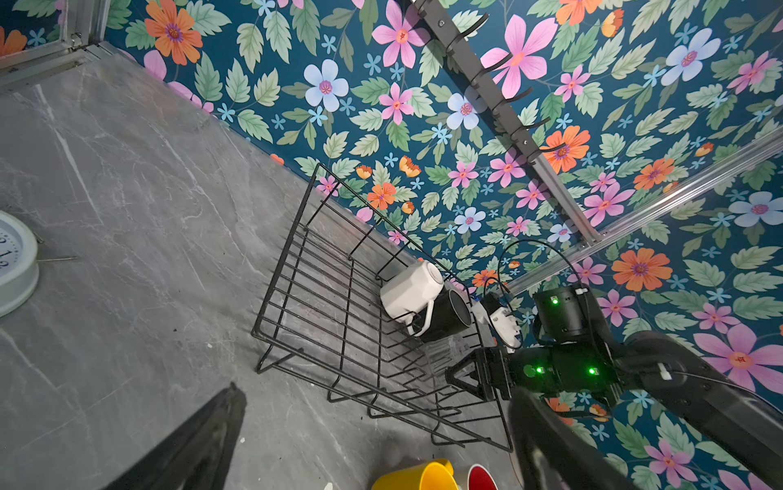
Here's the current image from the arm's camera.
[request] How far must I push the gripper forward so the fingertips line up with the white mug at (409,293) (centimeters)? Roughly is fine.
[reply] About 36 cm along the axis.
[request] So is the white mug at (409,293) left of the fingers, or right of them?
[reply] Right.
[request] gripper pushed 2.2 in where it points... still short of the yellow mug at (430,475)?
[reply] yes
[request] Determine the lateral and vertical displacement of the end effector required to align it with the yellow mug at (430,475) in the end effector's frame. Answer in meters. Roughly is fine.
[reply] The gripper should go 0.07 m right and 0.31 m down.
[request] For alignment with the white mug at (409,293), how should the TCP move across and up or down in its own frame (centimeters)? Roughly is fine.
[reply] The in-plane displacement from the gripper axis to the white mug at (409,293) amounts to 7 cm right and 21 cm down.
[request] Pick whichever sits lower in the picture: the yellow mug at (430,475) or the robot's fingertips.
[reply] In the picture, the yellow mug at (430,475) appears lower than the robot's fingertips.
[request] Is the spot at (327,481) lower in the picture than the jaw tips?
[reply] Yes.
